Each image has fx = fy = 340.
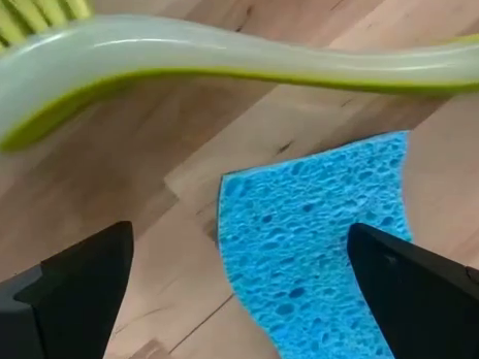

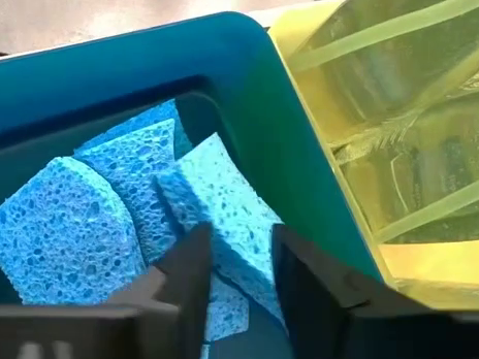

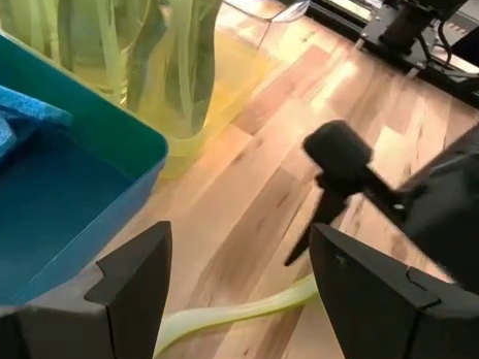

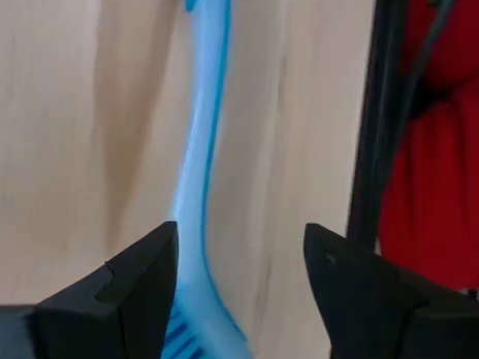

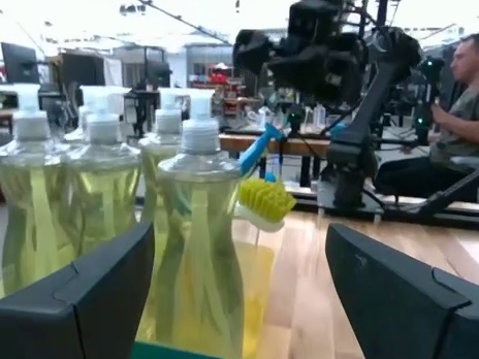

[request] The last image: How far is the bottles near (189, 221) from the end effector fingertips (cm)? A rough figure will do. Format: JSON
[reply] {"answer_cm": 14}
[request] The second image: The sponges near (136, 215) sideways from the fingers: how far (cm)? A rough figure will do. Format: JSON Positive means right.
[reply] {"right_cm": -5}
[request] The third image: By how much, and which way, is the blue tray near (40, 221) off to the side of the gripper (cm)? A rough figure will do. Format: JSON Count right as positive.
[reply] {"right_cm": -16}
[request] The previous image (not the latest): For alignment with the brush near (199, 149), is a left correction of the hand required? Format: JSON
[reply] {"answer": true}
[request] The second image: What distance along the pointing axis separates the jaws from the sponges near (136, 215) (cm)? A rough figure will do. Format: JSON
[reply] {"answer_cm": 4}
